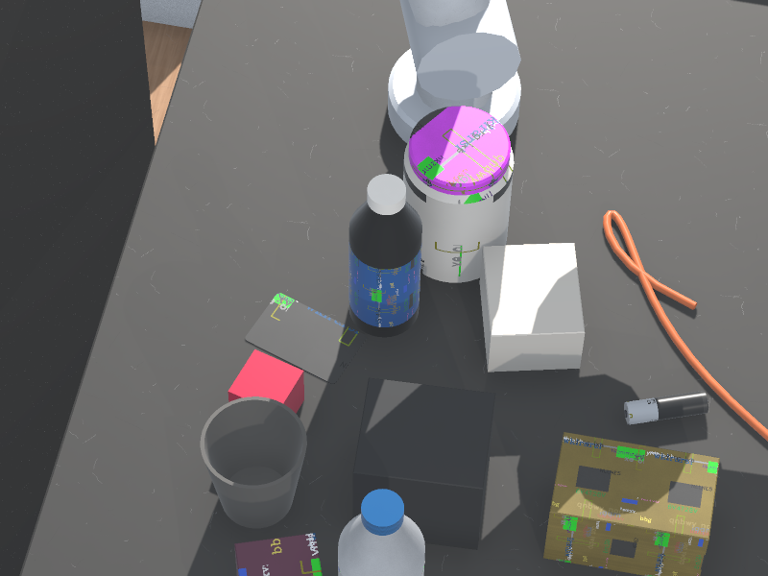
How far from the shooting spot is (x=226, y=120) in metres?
2.169

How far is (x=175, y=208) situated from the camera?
2.115 metres

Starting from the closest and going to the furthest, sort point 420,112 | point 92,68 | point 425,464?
point 425,464 → point 420,112 → point 92,68

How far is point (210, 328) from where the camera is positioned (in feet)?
6.721

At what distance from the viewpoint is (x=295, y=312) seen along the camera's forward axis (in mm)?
2057

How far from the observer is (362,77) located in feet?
7.209

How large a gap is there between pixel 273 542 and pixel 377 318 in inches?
9.81

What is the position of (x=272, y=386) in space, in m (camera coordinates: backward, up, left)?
(-1.967, -0.077, 0.088)

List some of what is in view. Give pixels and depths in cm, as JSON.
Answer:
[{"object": "card", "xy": [305, 338], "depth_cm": 204.3}, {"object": "cup", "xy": [254, 459], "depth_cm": 196.6}]

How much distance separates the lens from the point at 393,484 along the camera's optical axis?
73.61 inches

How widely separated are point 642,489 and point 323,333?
315 millimetres

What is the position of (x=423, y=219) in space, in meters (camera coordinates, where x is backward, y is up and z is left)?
(-2.011, 0.055, -0.032)

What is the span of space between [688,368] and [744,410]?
60 millimetres

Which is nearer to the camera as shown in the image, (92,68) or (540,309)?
(540,309)

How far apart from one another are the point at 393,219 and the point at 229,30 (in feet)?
1.211

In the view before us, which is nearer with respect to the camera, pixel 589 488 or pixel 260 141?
pixel 589 488

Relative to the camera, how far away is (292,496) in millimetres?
1932

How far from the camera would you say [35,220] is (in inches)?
103.73
